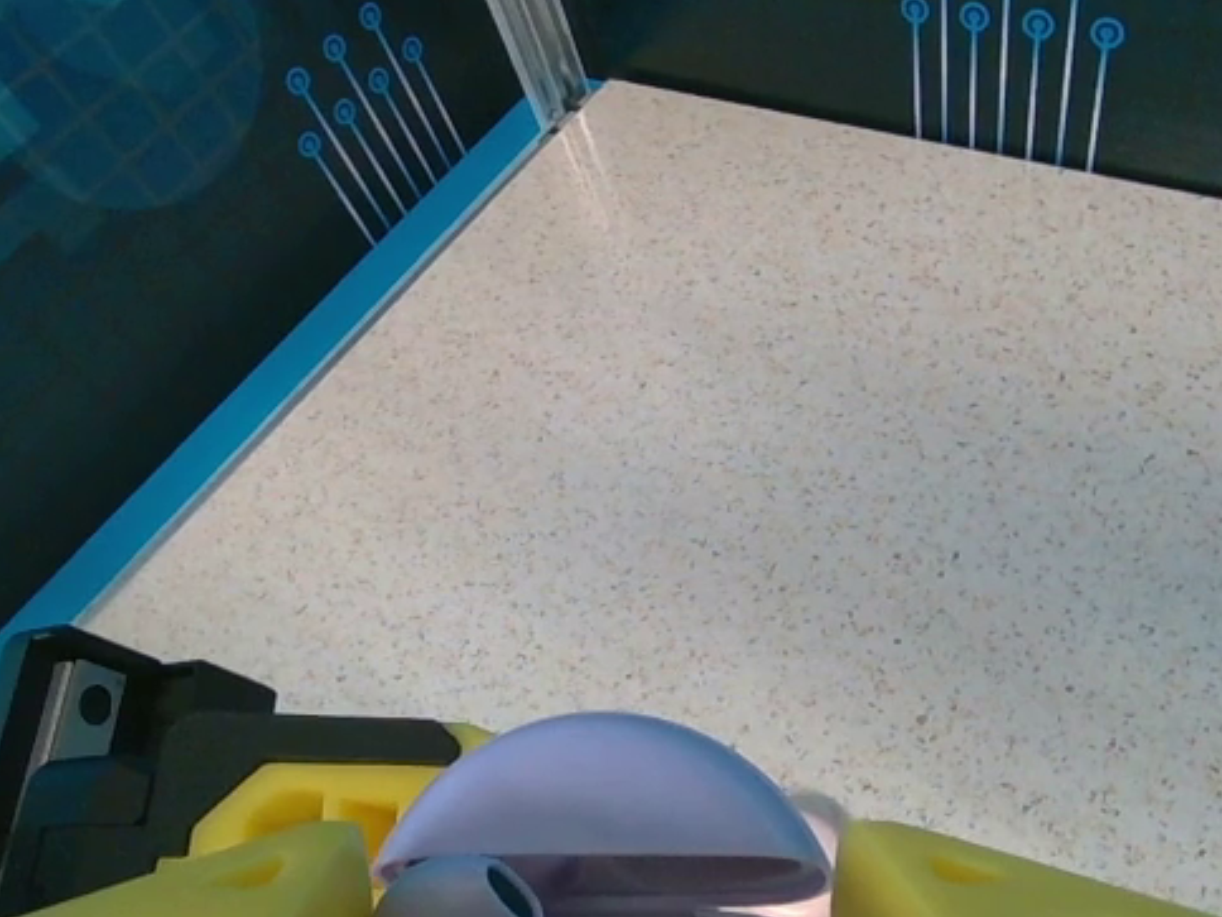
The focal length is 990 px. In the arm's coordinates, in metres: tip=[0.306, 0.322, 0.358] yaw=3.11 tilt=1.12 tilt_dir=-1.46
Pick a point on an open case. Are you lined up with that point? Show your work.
Open case: pixel (632, 837)
Where the gripper would land if it went straight down: (599, 870)
Gap right in the image ≈ 0.004 m
Gap up in the image ≈ 0.002 m
Image right, in the arm's axes = (cos(yaw), sin(yaw)) = (cos(3.11), sin(3.11)) = (-1.000, 0.032)
Image up, in the arm's axes = (-sin(yaw), cos(yaw)) = (-0.032, -1.000)
Move = gap right * image right + gap up * image up = 0.004 * (-1.000, 0.032) + 0.002 * (-0.032, -1.000) = (-0.004, -0.002) m
Goal = tip + move = (0.306, 0.322) + (-0.004, -0.002) = (0.302, 0.320) m
Length of the move = sqrt((-0.004)^2 + (-0.002)^2) = 0.004 m
Lined up (within 0.02 m)? 0.004 < 0.02, so yes
